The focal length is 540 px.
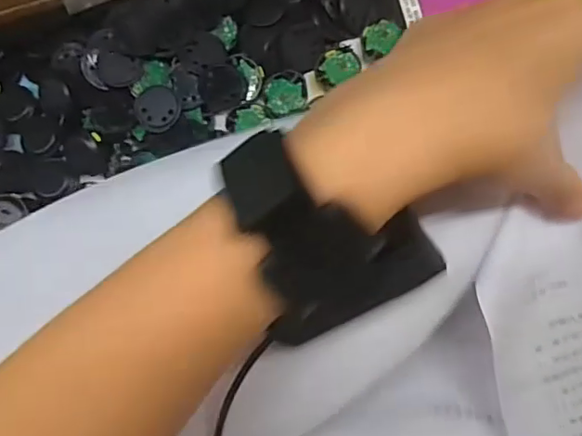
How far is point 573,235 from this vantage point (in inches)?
9.65

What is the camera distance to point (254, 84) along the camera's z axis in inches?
14.33

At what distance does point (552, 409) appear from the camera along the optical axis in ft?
0.945

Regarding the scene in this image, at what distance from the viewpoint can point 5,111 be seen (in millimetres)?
380

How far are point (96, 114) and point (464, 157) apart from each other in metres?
0.277

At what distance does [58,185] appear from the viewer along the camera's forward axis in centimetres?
36.6

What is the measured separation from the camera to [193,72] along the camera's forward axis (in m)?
0.362

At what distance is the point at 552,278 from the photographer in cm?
25.9

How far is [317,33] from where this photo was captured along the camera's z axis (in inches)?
14.28

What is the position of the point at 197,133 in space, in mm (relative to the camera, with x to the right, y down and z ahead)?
(-62, -56, 366)

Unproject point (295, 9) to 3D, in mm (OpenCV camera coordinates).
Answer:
(4, -139, 365)

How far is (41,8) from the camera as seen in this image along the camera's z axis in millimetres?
384

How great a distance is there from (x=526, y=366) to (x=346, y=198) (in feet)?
0.617

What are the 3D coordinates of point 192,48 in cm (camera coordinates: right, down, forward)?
(-6.4, -11.2, 36.3)
